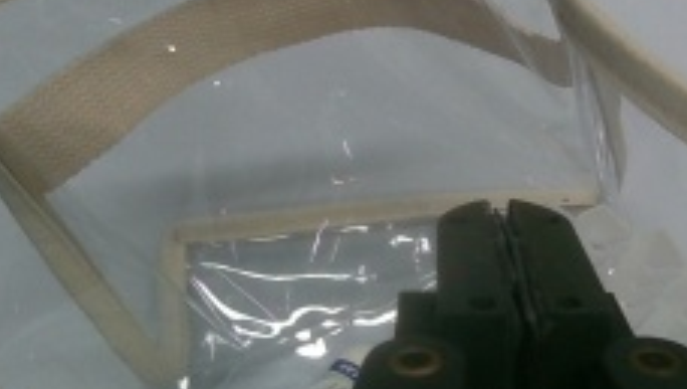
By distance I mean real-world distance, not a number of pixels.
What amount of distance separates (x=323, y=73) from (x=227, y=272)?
10.9cm

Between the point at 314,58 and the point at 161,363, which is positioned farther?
the point at 314,58

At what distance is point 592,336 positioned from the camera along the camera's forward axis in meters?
0.075

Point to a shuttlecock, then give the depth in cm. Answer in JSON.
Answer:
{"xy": [682, 309], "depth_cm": 29.7}

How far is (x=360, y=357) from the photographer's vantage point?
273mm

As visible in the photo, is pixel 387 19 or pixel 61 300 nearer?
pixel 387 19

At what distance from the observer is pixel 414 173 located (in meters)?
0.312

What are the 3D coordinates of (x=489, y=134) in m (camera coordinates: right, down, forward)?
(0.074, -0.030, 0.322)

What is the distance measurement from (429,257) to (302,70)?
112mm

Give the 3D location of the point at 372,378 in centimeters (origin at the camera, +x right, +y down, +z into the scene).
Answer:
(0.3, 2.0, 6.9)

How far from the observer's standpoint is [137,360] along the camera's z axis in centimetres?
23.1

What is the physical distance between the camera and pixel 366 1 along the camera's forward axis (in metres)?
0.208

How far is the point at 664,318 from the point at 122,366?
0.798ft

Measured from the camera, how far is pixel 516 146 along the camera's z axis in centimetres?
32.1

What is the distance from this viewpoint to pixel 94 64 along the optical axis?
0.199 metres

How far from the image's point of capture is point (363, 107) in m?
0.323

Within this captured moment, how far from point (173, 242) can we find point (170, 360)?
55mm

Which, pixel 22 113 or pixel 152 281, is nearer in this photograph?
pixel 22 113
